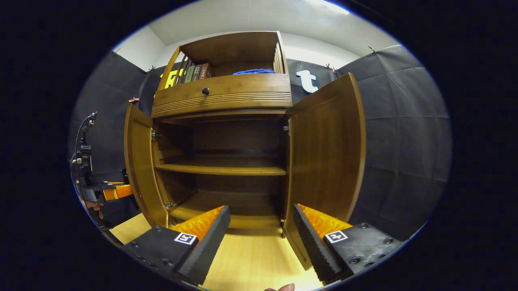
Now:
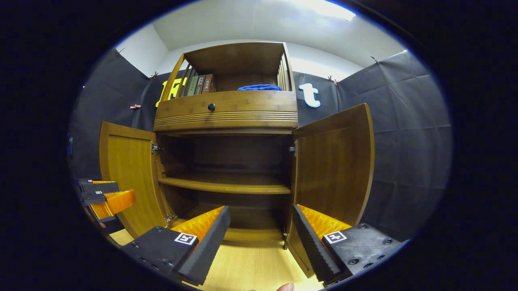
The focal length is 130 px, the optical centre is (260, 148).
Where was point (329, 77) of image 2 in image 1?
[327, 65]
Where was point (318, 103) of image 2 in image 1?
[315, 89]
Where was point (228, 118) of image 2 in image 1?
[222, 100]
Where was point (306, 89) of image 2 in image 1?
[303, 76]
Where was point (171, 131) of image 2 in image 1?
[167, 116]
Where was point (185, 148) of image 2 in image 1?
[183, 135]
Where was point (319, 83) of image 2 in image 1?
[317, 70]
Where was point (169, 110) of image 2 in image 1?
[165, 98]
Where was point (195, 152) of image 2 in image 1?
[193, 139]
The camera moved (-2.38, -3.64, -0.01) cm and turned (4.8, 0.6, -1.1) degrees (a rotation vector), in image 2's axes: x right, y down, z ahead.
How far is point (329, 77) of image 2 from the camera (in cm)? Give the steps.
Match in image 1: (327, 65)
Lens distortion: too large to triangulate
Estimated depth ≈ 108.4 cm
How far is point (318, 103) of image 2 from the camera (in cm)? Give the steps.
Match in image 1: (315, 89)
Lens distortion: too large to triangulate
Estimated depth ≈ 101.9 cm
